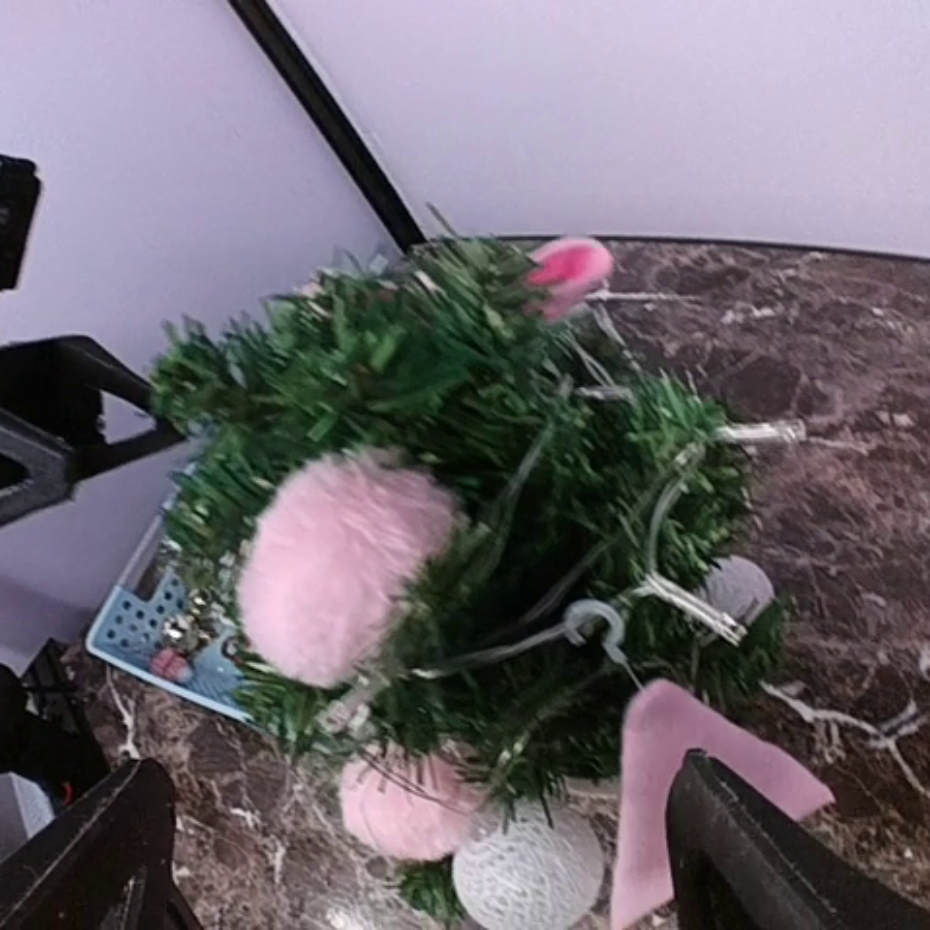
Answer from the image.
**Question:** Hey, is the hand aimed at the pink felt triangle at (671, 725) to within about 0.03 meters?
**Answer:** no

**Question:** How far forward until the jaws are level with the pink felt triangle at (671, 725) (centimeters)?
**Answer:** 4.2 centimeters

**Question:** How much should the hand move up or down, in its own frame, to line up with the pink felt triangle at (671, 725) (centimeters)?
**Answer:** down: 3.1 centimeters

